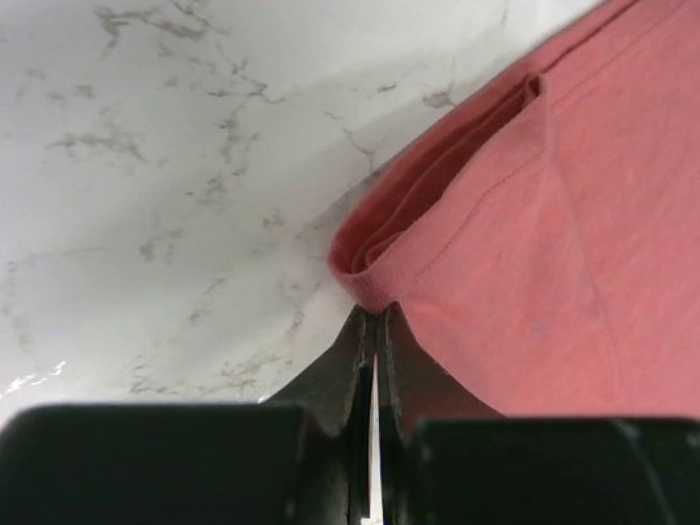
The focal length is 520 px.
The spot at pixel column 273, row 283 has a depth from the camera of 16 centimetres.
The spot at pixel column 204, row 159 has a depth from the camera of 14 centimetres.
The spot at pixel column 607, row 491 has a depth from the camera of 3 centimetres.
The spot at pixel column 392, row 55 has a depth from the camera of 16 centimetres.
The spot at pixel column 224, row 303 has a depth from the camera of 15 centimetres.
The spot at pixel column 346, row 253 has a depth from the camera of 16 centimetres.
